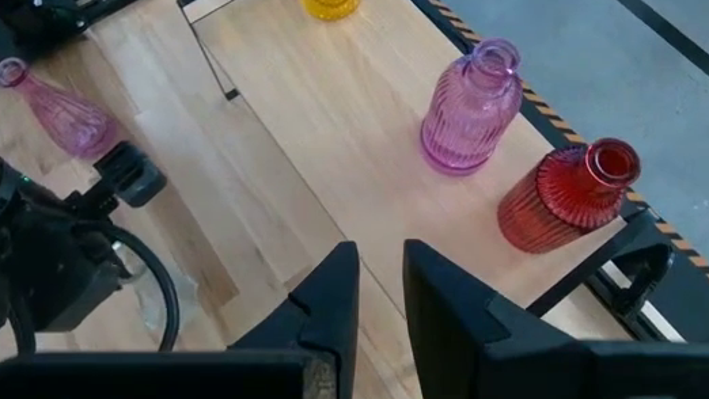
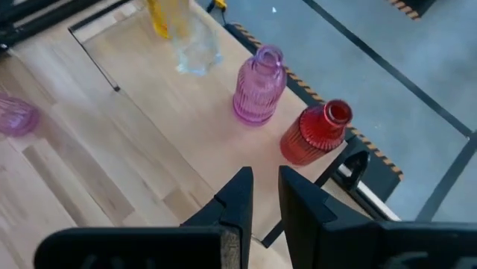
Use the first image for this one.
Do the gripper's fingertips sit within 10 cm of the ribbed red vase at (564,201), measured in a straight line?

nope

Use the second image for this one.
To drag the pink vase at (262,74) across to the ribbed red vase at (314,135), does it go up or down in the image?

down

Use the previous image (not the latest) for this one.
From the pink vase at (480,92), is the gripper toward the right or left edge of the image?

left

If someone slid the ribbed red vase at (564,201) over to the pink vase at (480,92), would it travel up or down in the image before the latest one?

up

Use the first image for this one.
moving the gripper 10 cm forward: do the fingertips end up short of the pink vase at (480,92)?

yep

